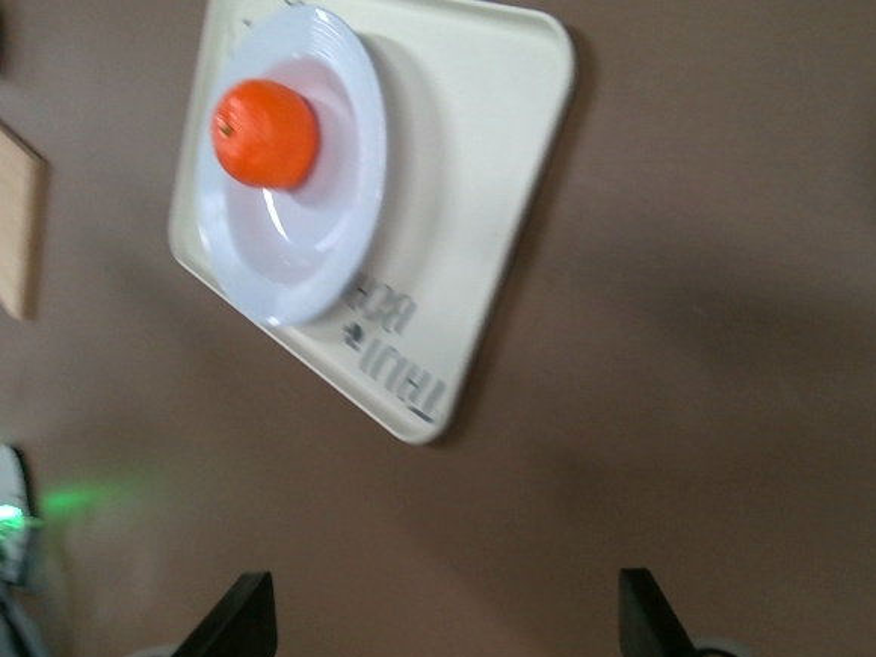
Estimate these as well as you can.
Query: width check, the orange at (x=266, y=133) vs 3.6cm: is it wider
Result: Yes.
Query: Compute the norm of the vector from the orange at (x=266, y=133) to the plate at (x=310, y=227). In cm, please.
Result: I get 7.4cm.
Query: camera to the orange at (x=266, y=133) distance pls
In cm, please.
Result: Approximately 40.0cm.
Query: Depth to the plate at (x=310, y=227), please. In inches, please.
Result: 17.7in, roughly.
